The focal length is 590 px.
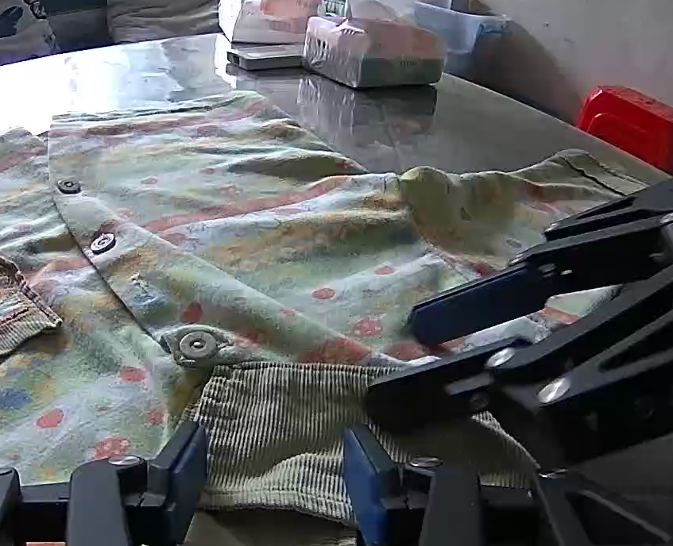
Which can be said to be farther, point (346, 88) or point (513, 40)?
point (513, 40)

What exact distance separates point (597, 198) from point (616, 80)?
5.063 ft

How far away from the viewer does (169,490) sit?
10.5cm

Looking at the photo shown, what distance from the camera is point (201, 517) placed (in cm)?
15.6

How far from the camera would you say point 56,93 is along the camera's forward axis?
1.484ft

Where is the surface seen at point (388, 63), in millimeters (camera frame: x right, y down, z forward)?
(53, -204, 551)

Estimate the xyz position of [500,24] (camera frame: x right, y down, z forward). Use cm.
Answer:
(55.8, -82.7, 179.6)

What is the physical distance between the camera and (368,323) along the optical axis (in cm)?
24.1

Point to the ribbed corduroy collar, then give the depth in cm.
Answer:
[280,420], 18.0 cm

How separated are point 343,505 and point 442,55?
539mm

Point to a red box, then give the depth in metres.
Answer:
(640, 127), 1.354 metres

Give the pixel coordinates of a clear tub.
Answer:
(454, 17)

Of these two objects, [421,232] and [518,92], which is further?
[518,92]

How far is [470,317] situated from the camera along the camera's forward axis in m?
0.22

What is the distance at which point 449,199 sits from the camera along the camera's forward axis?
335mm

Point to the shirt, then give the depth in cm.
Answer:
[145, 244], 25.2 cm

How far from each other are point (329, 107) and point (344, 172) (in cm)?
16.1

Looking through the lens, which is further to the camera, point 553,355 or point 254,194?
point 254,194

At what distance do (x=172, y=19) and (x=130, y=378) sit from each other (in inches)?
81.08

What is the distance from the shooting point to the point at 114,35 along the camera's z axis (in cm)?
188.4

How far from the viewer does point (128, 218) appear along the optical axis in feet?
0.95

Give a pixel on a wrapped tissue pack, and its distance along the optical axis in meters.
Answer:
(371,49), 0.532 meters
